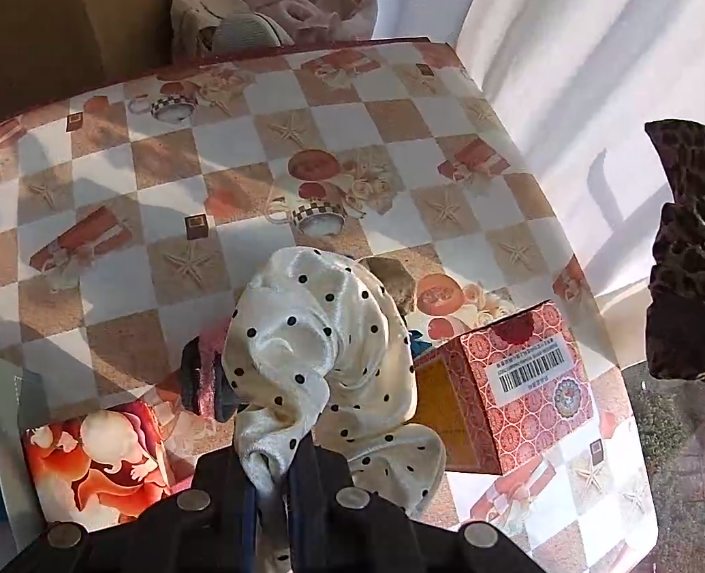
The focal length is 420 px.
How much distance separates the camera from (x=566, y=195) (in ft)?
1.464

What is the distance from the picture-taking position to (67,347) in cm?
28.3

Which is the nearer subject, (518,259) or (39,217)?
(39,217)

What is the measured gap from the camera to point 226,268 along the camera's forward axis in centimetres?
34.3

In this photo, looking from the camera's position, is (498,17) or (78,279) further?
(498,17)

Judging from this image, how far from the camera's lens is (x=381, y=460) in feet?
0.390

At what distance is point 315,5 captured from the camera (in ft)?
2.122

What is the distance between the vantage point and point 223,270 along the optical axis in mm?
342

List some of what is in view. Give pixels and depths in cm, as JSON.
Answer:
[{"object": "red patterned box", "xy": [517, 385], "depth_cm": 20.2}, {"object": "tissue pack", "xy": [95, 467], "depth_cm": 20.5}, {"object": "checkered table", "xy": [156, 202], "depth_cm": 35.1}]

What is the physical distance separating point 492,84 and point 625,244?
0.897 ft

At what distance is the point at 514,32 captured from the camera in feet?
1.346

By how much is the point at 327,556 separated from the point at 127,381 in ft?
0.930

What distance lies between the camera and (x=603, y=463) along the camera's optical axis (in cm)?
36.4

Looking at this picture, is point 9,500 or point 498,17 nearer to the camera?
point 9,500

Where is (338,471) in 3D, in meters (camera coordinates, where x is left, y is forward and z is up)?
(0.002, 0.088, -0.041)

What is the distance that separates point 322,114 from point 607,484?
506mm

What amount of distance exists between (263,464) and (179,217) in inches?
12.40

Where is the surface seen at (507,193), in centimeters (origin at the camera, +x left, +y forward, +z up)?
(-18.2, 45.5, 10.6)
